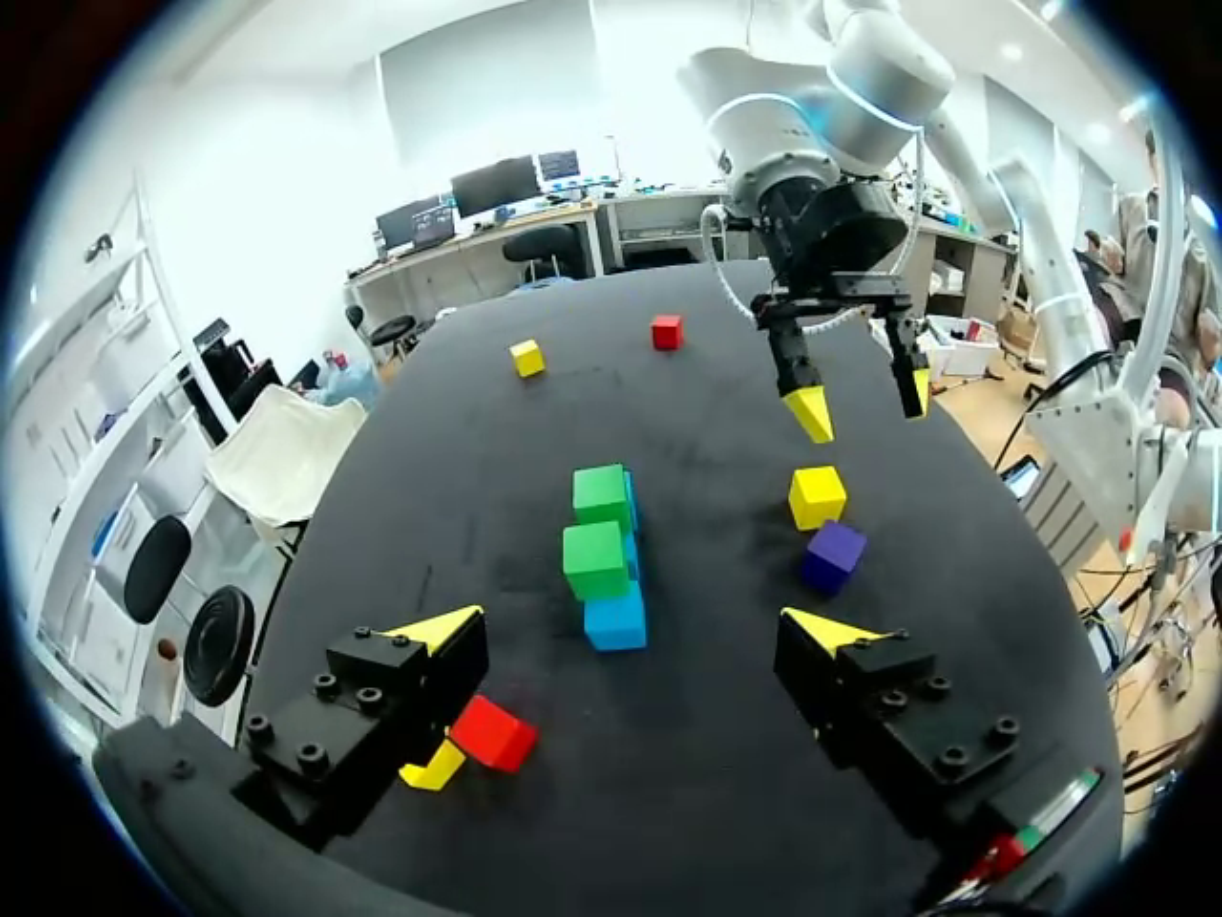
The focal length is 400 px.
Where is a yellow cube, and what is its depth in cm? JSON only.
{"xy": [816, 491], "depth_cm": 24.6}
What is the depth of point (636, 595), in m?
0.211
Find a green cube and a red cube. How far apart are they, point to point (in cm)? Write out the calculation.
Green cube: pixel (596, 562), depth ≈ 19.7 cm
Red cube: pixel (669, 325), depth ≈ 44.6 cm
Gap in the image plane ≈ 22.1 cm
Depth gap = 44.6 − 19.7 = 24.9 cm
Distance = √(gap in the image plane² + depth gap²) = √(22.1² + 24.9²) = 33.3 cm
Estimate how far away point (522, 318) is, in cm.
62.0
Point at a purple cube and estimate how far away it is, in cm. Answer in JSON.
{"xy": [833, 553], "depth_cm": 21.2}
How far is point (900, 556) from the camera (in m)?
0.230
